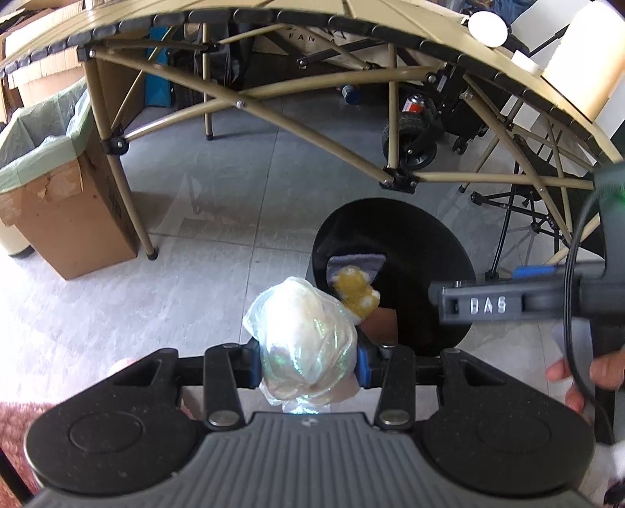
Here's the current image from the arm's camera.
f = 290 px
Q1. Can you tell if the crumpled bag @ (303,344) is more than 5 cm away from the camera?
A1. yes

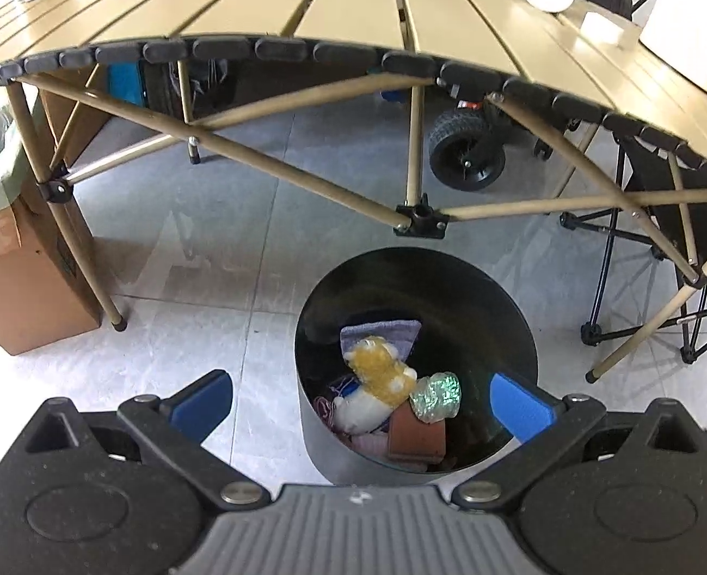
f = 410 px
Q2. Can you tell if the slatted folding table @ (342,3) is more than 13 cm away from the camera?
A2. yes

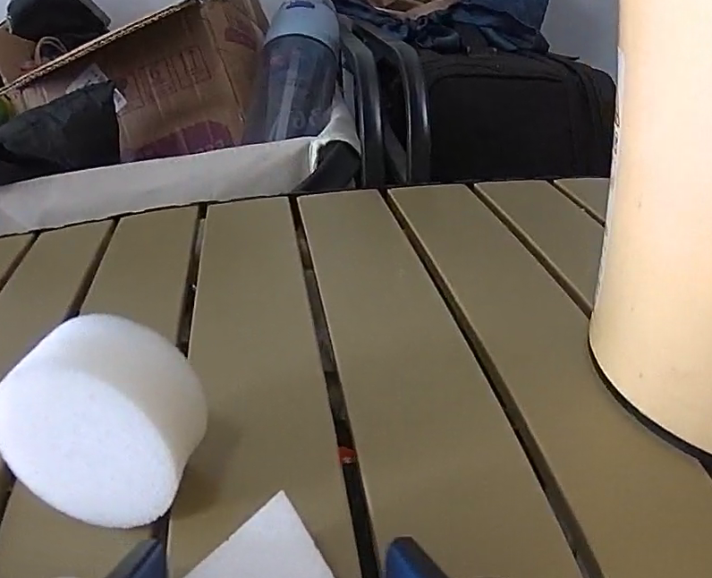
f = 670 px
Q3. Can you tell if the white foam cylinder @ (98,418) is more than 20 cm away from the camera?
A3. no

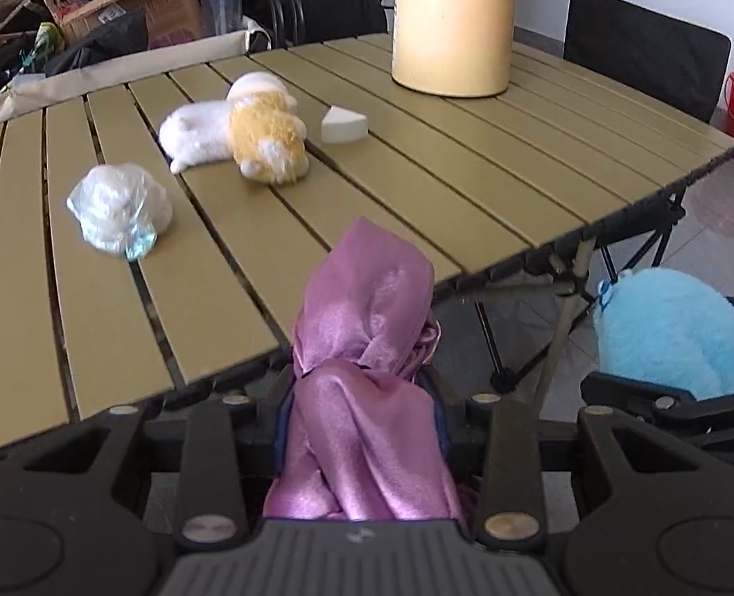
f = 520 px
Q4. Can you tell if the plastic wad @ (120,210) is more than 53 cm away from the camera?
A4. no

